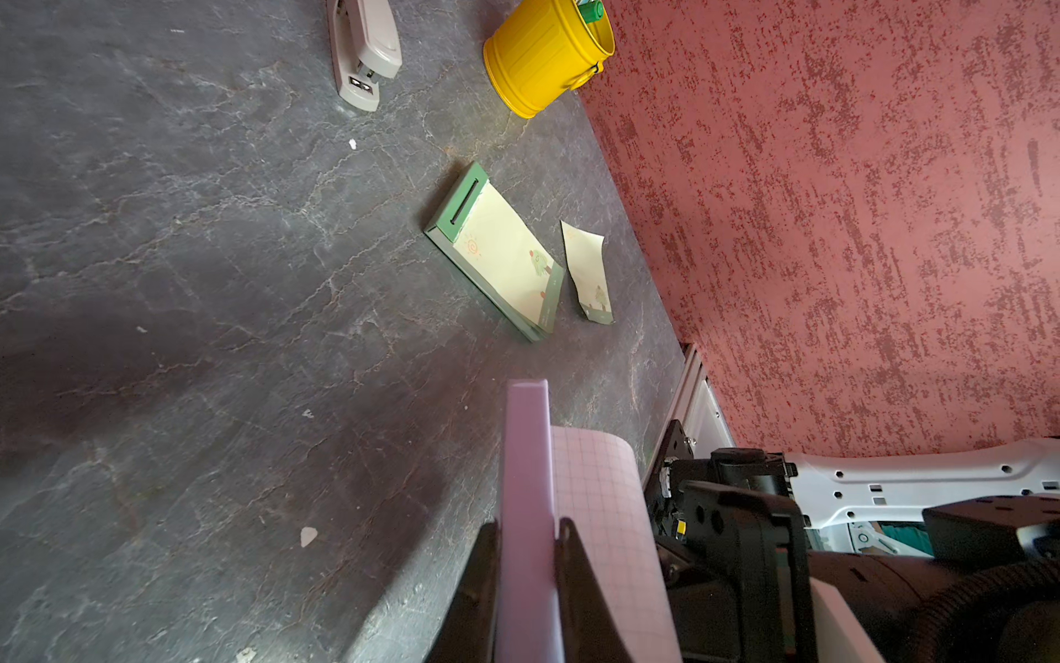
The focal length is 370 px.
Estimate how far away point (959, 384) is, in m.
0.55
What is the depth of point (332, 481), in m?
0.21
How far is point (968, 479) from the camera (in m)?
0.33
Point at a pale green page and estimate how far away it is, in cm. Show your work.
Pixel: (498, 245)
Edges: (470, 213), (545, 291)
Size in the image = √((545 − 470)² + (291 − 213)²) = 108 px
True size ≈ 10.3 cm
Distance from the camera = focal length × true size ÷ size in the image = 370 × 10.3 ÷ 108 = 35.3 cm
